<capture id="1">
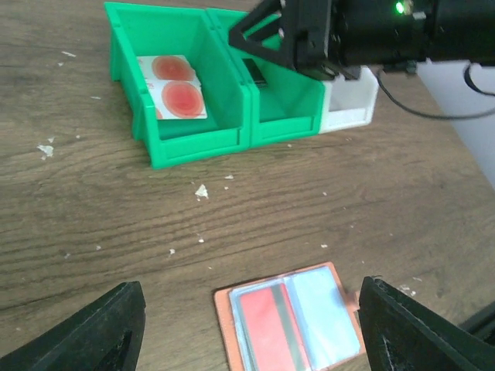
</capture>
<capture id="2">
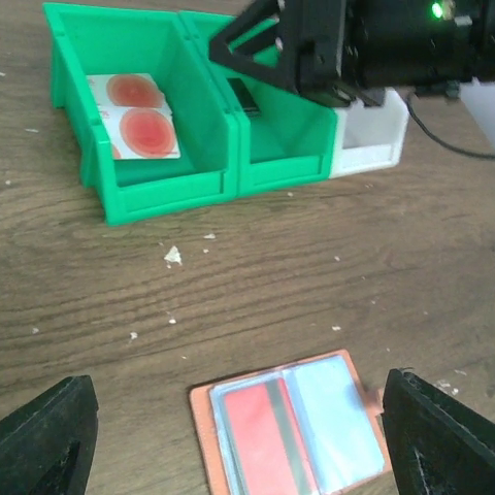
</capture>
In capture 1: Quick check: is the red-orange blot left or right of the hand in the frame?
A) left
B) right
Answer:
A
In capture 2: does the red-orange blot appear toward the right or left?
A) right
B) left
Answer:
B
